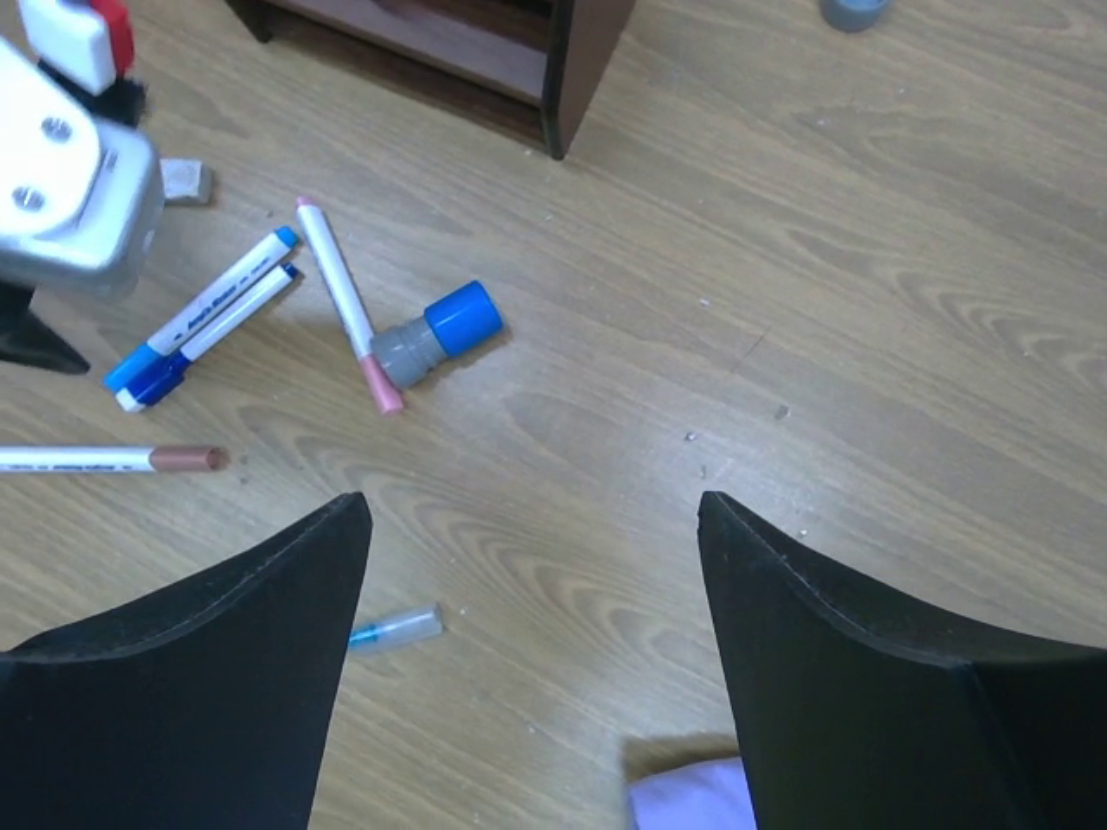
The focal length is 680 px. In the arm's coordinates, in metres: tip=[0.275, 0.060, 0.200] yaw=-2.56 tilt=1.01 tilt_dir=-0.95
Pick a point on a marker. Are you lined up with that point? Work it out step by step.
Marker: pixel (279, 242)
Where the gripper would land if lowered vertically: (567, 510)
Gap right in the image ≈ -0.147 m
Gap up in the image ≈ 0.137 m
Image right, in the arm's axes = (cos(yaw), sin(yaw)) = (cos(-2.56), sin(-2.56)) = (-0.836, -0.549)
Image up, in the arm's axes = (-sin(yaw), cos(yaw)) = (0.549, -0.836)
Move = gap right * image right + gap up * image up = -0.147 * (-0.836, -0.549) + 0.137 * (0.549, -0.836) = (0.198, -0.034) m
New position = tip + move = (0.275, 0.060) + (0.198, -0.034) = (0.473, 0.026) m
Length of the move = sqrt(0.198^2 + (-0.034)^2) = 0.201 m
Lined up (within 0.02 m)? 0.201 >= 0.02, so no
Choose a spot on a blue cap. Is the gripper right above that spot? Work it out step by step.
Blue cap: pixel (462, 319)
Where the gripper would land if lowered vertically: (567, 510)
Gap right in the image ≈ -0.048 m
Gap up in the image ≈ 0.090 m
Image right, in the arm's axes = (cos(yaw), sin(yaw)) = (cos(-2.56), sin(-2.56)) = (-0.836, -0.549)
Image up, in the arm's axes = (-sin(yaw), cos(yaw)) = (0.549, -0.836)
Move = gap right * image right + gap up * image up = -0.048 * (-0.836, -0.549) + 0.090 * (0.549, -0.836) = (0.090, -0.049) m
New position = tip + move = (0.275, 0.060) + (0.090, -0.049) = (0.365, 0.011) m
Length of the move = sqrt(0.090^2 + (-0.049)^2) = 0.102 m
Lined up (within 0.02 m)? 0.102 >= 0.02, so no
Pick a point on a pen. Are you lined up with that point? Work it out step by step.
Pen: pixel (163, 376)
Where the gripper would land if lowered vertically: (567, 510)
Gap right in the image ≈ -0.205 m
Gap up in the image ≈ 0.069 m
Image right, in the arm's axes = (cos(yaw), sin(yaw)) = (cos(-2.56), sin(-2.56)) = (-0.836, -0.549)
Image up, in the arm's axes = (-sin(yaw), cos(yaw)) = (0.549, -0.836)
Move = gap right * image right + gap up * image up = -0.205 * (-0.836, -0.549) + 0.069 * (0.549, -0.836) = (0.209, 0.055) m
New position = tip + move = (0.275, 0.060) + (0.209, 0.055) = (0.484, 0.115) m
Length of the move = sqrt(0.209^2 + 0.055^2) = 0.216 m
Lined up (within 0.02 m)? 0.216 >= 0.02, so no
